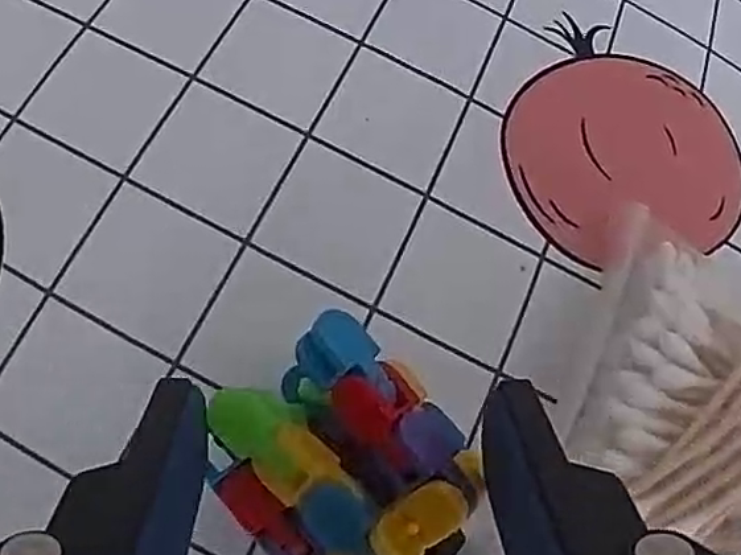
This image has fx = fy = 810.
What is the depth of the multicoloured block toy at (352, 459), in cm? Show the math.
Physical size ~ 3.5 cm
Edge pixels: (256, 540), (425, 399)
Apparent size = sqrt((425 - 256)**2 + (540 - 399)**2) = 220 px
Depth = focal length * physical size / apparent size = 810 * 3.5 / 220 = 12.9 cm
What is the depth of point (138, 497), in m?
0.084
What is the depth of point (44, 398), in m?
0.146
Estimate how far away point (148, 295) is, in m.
0.159
